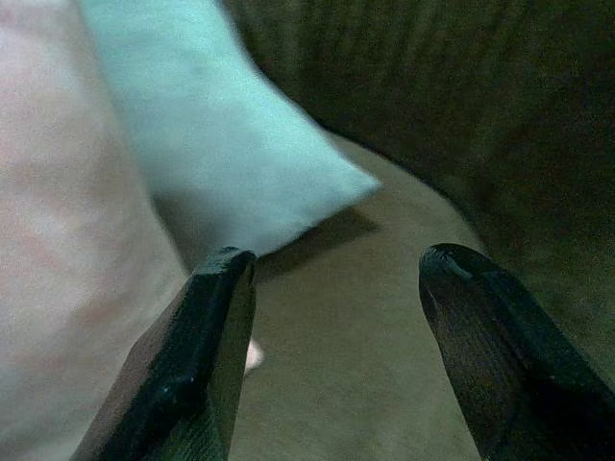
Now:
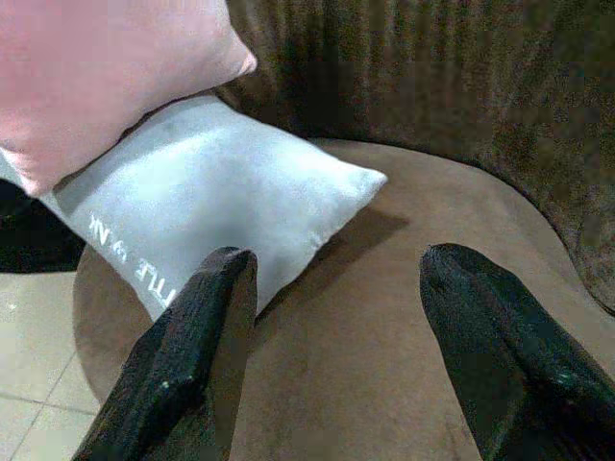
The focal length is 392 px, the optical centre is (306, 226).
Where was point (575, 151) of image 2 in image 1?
[526, 209]
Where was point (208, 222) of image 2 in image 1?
[217, 179]
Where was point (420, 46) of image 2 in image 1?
[432, 77]
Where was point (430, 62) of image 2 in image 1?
[437, 95]
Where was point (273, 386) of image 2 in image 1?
hidden
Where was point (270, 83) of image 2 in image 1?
[290, 61]
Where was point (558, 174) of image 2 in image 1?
[508, 223]
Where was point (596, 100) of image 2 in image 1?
[555, 174]
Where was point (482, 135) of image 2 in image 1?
[458, 171]
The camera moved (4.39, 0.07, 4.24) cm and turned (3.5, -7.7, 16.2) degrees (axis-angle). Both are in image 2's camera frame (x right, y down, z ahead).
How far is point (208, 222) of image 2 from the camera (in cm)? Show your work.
Match in image 1: (217, 179)
Lens distortion: small
With the camera's turn undone = (217, 179) rotated by (-3.5, 7.7, -16.2) degrees = (265, 222)
Parallax in x = 265 - 208 = 57 px
Pixels from centre = 265 - 306 = -41 px
Depth = (focal length × move right - pixels from centre × move ahead) / parallax = (392 × 4.39 - (-41) × 4.24) / 57 = (1720.88 - (-173.84)) / 57 = 1894.72 / 57 = 33.2 cm
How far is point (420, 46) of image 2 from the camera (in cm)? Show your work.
Match in image 1: (432, 77)
Lens distortion: small
With the camera's turn undone = (432, 77) rotated by (-3.5, 7.7, -16.2) degrees = (443, 60)
Parallax in x = 443 - 420 = 23 px
Pixels from centre = 443 - 306 = 137 px
Depth = (focal length × move right - pixels from centre × move ahead) / parallax = (392 × 4.39 - 137 × 4.24) / 23 = (1720.88 - 580.88) / 23 = 1140 / 23 = 49.6 cm
